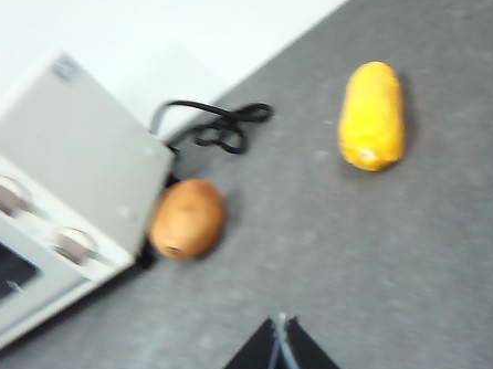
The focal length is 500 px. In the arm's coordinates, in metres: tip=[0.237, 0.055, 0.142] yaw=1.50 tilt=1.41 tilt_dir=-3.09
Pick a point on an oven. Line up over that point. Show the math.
Oven: at (32, 207)
Spot straight below the gripper: below the picture
Error right in the picture: about -0.273 m
Error up in the picture: about 0.309 m
Picture right, in the arm's axes = (cos(yaw), sin(yaw)) = (cos(1.50), sin(1.50)) = (0.071, 0.997)
Picture up, in the arm's axes = (-sin(yaw), cos(yaw)) = (-0.997, 0.071)
Move = error right * picture right + error up * picture up = -0.273 * (0.071, 0.997) + 0.309 * (-0.997, 0.071) = (-0.327, -0.250) m
Goal = tip + move = (0.237, 0.055) + (-0.327, -0.250) = (-0.090, -0.195) m
Length of the move = sqrt((-0.327)^2 + (-0.250)^2) = 0.412 m
Already lined up (within 0.02 m)? 0.412 >= 0.02, so no
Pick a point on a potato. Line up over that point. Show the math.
Potato: at (186, 219)
Spot straight below the gripper: below the picture
Error right in the picture: about -0.155 m
Error up in the picture: about 0.290 m
Picture right, in the arm's axes = (cos(yaw), sin(yaw)) = (cos(1.50), sin(1.50)) = (0.071, 0.997)
Picture up, in the arm's axes = (-sin(yaw), cos(yaw)) = (-0.997, 0.071)
Move = error right * picture right + error up * picture up = -0.155 * (0.071, 0.997) + 0.290 * (-0.997, 0.071) = (-0.300, -0.134) m
Goal = tip + move = (0.237, 0.055) + (-0.300, -0.134) = (-0.063, -0.079) m
Length of the move = sqrt((-0.300)^2 + (-0.134)^2) = 0.329 m
Already lined up (within 0.02 m)? 0.329 >= 0.02, so no
